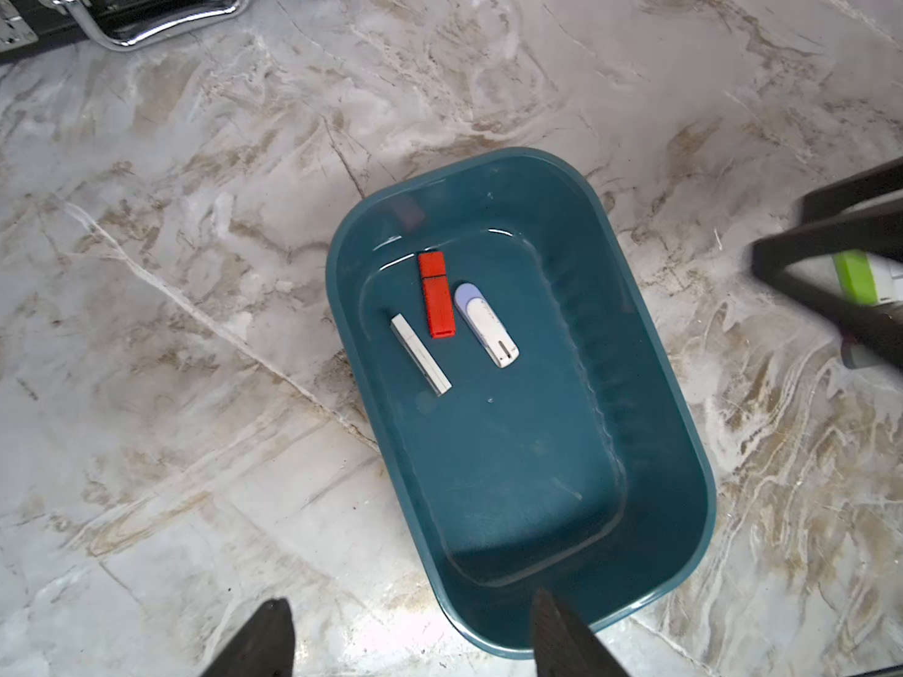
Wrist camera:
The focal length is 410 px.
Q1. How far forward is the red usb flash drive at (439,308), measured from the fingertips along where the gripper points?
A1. around 201 mm

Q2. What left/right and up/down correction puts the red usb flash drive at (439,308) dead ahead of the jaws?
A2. 16 mm right; 3 mm up

